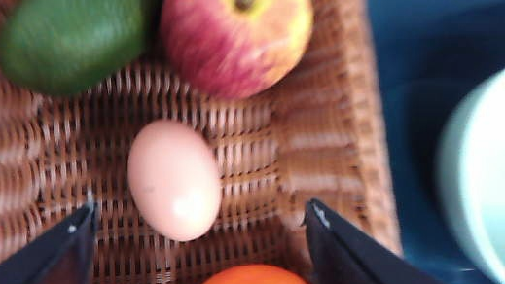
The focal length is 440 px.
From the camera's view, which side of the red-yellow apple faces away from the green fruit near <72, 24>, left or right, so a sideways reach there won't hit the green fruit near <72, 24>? Right.
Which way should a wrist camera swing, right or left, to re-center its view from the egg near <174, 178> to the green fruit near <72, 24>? Left.
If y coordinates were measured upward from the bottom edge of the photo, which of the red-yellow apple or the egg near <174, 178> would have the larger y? The red-yellow apple.
